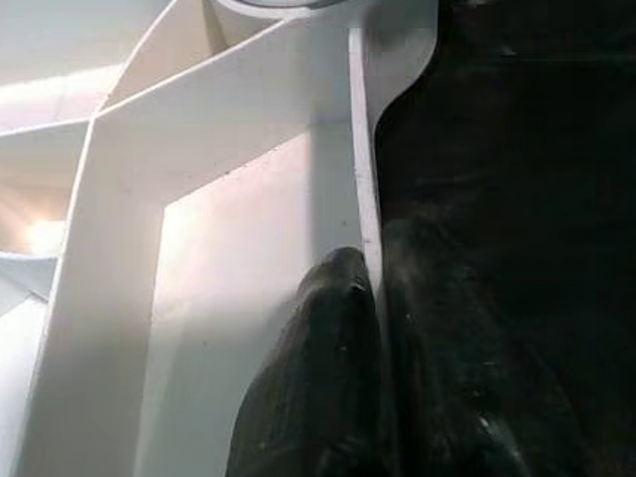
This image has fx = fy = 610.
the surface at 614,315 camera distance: 10 centimetres.
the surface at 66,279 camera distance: 10 centimetres.
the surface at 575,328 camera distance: 10 centimetres.
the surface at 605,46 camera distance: 14 centimetres.
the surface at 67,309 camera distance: 10 centimetres.
